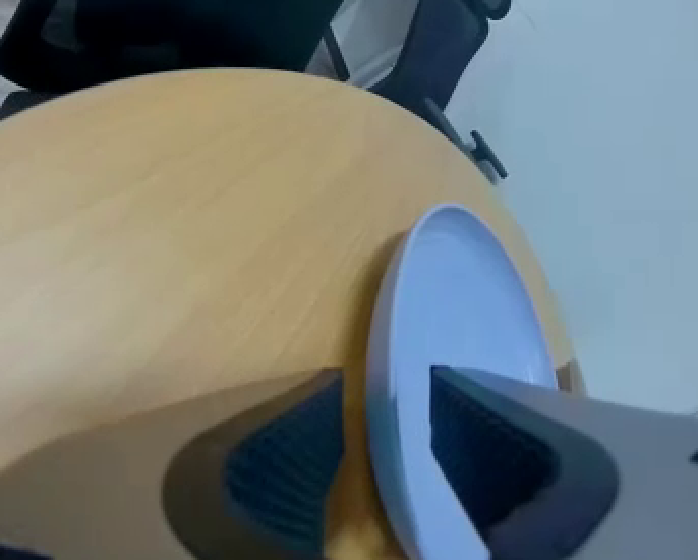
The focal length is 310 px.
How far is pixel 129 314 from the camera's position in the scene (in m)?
0.081

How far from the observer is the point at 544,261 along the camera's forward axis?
1141 millimetres

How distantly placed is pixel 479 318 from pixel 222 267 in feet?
0.575

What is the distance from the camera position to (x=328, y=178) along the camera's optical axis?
6.25 inches

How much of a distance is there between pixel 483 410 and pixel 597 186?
132.0 centimetres

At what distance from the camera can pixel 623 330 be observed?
3.266 feet

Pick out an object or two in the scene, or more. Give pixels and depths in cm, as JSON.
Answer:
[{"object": "plate", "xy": [448, 312], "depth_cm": 18.5}]

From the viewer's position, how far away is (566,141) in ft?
3.164

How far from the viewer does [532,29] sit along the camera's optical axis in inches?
35.29

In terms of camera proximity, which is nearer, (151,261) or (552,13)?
(151,261)

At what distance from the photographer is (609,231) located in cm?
95.3

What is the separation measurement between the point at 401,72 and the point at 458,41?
333mm

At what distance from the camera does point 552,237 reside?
1098 millimetres

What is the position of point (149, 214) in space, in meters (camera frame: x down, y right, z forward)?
(-0.019, -0.065, 0.091)

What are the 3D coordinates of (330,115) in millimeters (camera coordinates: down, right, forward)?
(-102, -13, 175)

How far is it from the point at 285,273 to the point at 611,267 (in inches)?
53.64

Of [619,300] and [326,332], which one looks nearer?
[326,332]

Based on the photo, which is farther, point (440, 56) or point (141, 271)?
point (440, 56)
